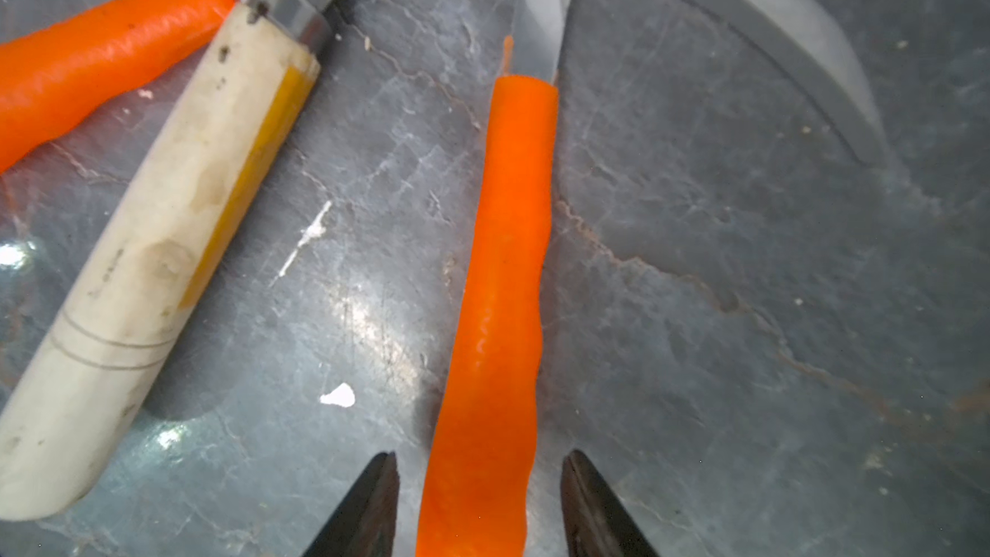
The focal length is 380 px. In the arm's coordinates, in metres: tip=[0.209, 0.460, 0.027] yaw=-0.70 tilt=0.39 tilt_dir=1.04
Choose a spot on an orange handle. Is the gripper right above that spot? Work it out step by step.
Orange handle: pixel (472, 519)
Going straight down, the gripper lands at: (482, 473)
Gap right in the image: about -0.002 m
Gap up in the image: about -0.006 m
Image right, in the arm's axes = (cos(yaw), sin(yaw)) = (cos(-0.70), sin(-0.70)) = (0.765, -0.644)
Image up, in the arm's axes = (-sin(yaw), cos(yaw)) = (0.644, 0.765)
Move = gap right * image right + gap up * image up = -0.002 * (0.765, -0.644) + (-0.006) * (0.644, 0.765) = (-0.005, -0.003) m
Goal = tip + move = (0.209, 0.460) + (-0.005, -0.003) = (0.204, 0.457) m
Length of the move = sqrt((-0.005)^2 + (-0.003)^2) = 0.006 m
Lined up (within 0.02 m)? 0.006 < 0.02, so yes
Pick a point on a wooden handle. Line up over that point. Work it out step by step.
Wooden handle: pixel (140, 283)
Going straight down, the gripper lands at: (482, 473)
Gap right in the image: about -0.078 m
Gap up in the image: about 0.045 m
Image right, in the arm's axes = (cos(yaw), sin(yaw)) = (cos(-0.70), sin(-0.70)) = (0.765, -0.644)
Image up, in the arm's axes = (-sin(yaw), cos(yaw)) = (0.644, 0.765)
Move = gap right * image right + gap up * image up = -0.078 * (0.765, -0.644) + 0.045 * (0.644, 0.765) = (-0.031, 0.085) m
Goal = tip + move = (0.209, 0.460) + (-0.031, 0.085) = (0.178, 0.545) m
Length of the move = sqrt((-0.031)^2 + 0.085^2) = 0.090 m
Lined up before the move (within 0.02 m)? 0.090 >= 0.02, so no
